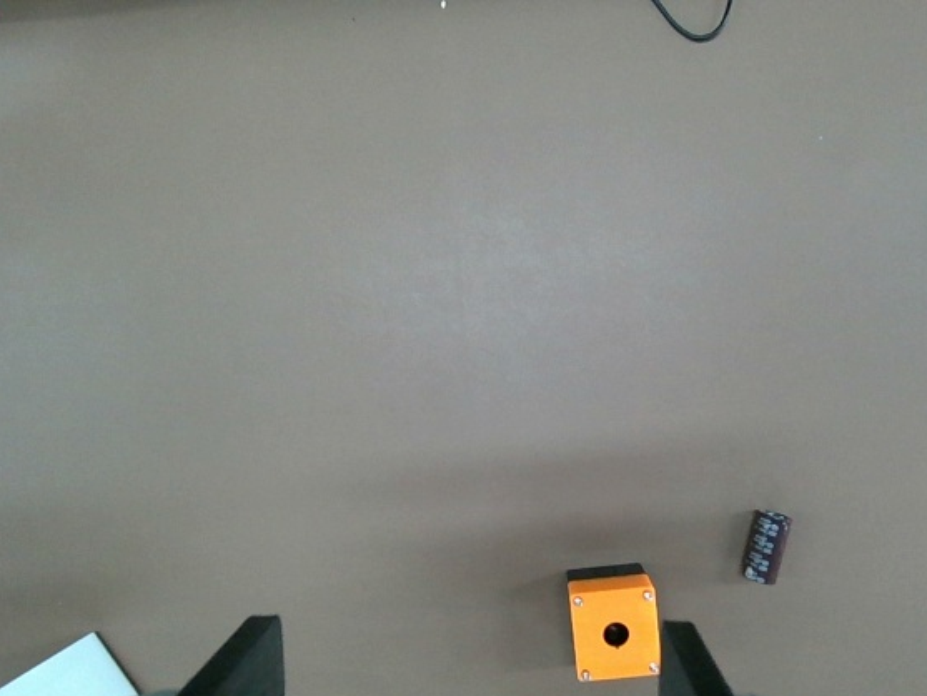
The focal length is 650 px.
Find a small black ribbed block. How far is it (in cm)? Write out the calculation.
Position in the image: (769, 545)
Edges: (756, 581), (774, 512)
Size in pixels = √((774 - 756)² + (581 - 512)²) = 71 px
Real size ≈ 6.4 cm
Distance from the camera = focal length × real size / size in pixels = 650 × 6.4 / 71 = 58.6 cm
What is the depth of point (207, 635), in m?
0.62
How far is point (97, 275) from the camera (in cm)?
58.7
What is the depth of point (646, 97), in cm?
56.4
